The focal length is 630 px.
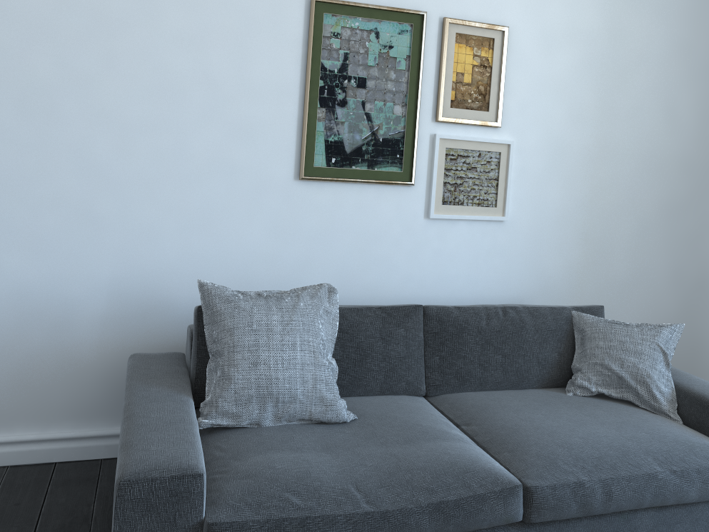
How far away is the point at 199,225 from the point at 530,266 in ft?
5.51

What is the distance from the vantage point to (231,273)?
2.79m

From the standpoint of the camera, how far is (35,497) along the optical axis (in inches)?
95.8

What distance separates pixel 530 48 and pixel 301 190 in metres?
1.37

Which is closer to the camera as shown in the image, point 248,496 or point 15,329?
point 248,496

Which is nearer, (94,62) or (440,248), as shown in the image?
(94,62)

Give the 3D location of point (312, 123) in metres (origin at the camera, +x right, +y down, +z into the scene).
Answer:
(-0.19, -0.64, 2.77)

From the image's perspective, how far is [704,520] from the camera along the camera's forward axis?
7.53 ft

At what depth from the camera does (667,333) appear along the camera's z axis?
2721 mm

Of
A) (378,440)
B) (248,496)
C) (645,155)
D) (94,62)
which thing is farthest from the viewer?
(645,155)

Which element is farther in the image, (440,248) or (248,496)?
(440,248)

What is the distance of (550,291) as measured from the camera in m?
3.33

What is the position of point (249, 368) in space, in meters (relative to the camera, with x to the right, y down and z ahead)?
(-0.35, 0.34, 2.17)

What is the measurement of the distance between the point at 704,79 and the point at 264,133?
98.5 inches

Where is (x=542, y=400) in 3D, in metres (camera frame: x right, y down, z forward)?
(0.78, 0.55, 2.67)

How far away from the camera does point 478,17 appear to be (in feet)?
9.65

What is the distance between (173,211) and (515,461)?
1647 millimetres

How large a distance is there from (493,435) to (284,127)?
1.52m

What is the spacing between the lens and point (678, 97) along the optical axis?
3384 millimetres

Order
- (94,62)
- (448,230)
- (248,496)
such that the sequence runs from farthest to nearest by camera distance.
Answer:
(448,230), (94,62), (248,496)

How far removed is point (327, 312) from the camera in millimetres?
2418

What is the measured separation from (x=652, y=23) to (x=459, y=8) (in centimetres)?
116

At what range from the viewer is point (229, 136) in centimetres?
268
